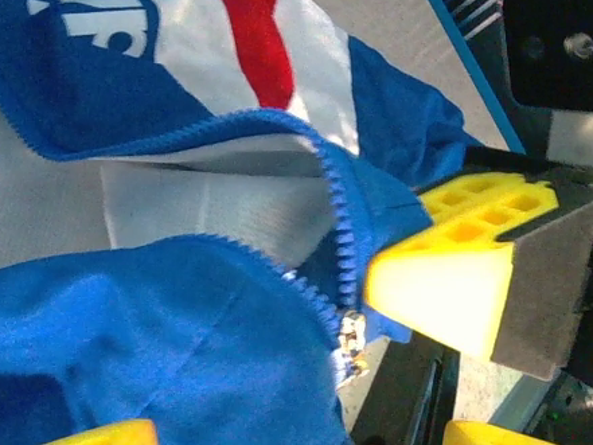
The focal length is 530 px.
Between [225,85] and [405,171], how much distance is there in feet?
0.57

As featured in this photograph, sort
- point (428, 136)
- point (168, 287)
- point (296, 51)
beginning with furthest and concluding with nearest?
point (428, 136)
point (296, 51)
point (168, 287)

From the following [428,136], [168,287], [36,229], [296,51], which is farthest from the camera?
[428,136]

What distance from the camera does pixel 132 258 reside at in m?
0.14

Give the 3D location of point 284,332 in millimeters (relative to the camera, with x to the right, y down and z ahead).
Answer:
(-3, 29, 134)

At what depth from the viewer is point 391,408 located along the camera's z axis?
29.7cm

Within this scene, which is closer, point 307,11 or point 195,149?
point 195,149

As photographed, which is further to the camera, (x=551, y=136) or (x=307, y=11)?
(x=307, y=11)

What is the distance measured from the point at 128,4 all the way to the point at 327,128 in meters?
0.15

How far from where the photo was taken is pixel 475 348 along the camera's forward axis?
5.58 inches

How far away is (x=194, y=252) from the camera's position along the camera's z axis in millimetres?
140

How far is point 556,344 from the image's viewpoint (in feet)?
0.51

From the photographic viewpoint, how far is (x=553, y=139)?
198mm

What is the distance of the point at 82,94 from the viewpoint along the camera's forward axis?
0.25 metres

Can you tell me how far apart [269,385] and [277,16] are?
0.34 metres

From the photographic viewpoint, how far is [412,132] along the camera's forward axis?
17.52 inches

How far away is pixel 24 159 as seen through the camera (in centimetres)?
24.2

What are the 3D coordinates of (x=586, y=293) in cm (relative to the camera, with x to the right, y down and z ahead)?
(9.2, 2.3, 16.5)

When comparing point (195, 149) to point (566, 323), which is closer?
point (566, 323)

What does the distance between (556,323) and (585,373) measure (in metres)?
0.03

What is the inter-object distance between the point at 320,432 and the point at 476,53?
2.238ft

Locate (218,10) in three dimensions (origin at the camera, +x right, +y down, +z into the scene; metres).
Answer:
(-0.049, -0.132, 0.334)

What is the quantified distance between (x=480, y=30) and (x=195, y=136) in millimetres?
643
